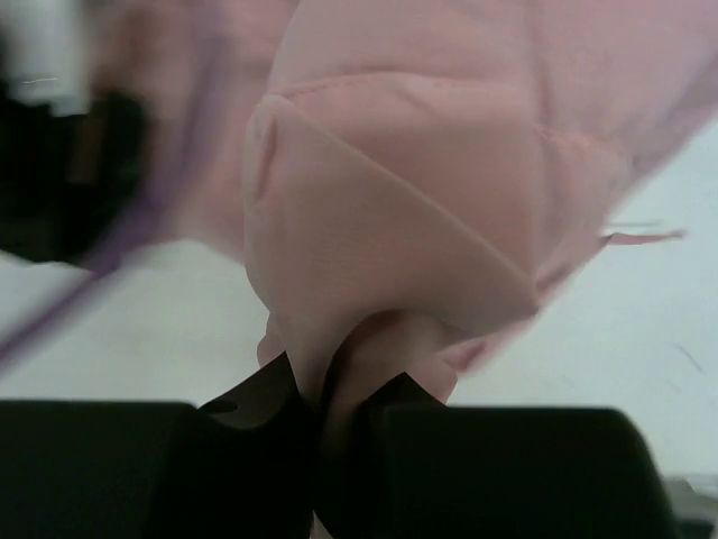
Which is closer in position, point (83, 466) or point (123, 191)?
point (83, 466)

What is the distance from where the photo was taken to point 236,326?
35.6cm

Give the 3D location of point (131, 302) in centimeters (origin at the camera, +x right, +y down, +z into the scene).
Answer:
(-18.0, 2.1, 34.5)

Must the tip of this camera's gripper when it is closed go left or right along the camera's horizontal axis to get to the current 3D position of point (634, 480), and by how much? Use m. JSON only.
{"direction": "right", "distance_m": 0.026}

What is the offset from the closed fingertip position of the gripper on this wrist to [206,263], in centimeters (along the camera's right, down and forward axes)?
(-11.0, -2.6, 18.6)

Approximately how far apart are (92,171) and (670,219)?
0.39 m

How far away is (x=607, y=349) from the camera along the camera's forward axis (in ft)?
1.23

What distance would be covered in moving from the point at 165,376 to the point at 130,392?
0.119 feet

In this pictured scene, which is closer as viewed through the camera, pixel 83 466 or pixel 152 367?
pixel 83 466

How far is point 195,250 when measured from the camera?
0.33 m

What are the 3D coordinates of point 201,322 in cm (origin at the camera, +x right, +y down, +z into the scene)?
(-12.7, 3.7, 35.3)

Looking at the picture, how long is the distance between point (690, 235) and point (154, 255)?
41.6cm

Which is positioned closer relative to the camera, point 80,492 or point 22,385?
point 80,492

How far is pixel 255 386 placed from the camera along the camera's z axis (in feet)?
0.28

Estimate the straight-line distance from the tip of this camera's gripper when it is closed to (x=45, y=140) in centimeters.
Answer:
16.4

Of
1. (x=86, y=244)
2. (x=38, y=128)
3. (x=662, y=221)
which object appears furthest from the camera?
(x=662, y=221)

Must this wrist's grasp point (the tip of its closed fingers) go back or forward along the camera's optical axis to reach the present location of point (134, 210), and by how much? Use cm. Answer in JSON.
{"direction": "forward", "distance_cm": 8.9}

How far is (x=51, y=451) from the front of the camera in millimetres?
31

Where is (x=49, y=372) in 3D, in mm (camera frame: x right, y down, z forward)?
(-261, 81, 366)

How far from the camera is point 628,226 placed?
1.102ft

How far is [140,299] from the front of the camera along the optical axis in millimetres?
345

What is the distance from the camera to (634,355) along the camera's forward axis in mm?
378

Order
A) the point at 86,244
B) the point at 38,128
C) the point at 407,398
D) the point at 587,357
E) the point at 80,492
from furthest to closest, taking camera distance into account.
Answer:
the point at 587,357 → the point at 86,244 → the point at 38,128 → the point at 407,398 → the point at 80,492

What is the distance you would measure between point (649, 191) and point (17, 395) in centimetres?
54.0

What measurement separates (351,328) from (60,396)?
38.6cm

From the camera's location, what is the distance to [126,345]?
35.9 centimetres
